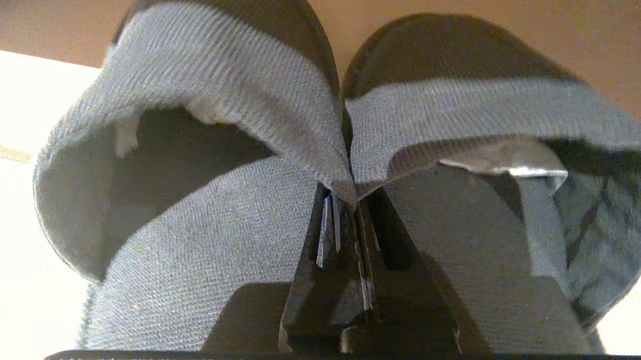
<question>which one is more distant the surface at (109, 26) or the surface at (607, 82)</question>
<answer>The surface at (109, 26).</answer>
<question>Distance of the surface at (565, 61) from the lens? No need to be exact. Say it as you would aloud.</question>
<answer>Eighteen centimetres.</answer>
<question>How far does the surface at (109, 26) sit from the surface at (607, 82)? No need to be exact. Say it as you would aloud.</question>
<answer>Twenty-nine centimetres.</answer>
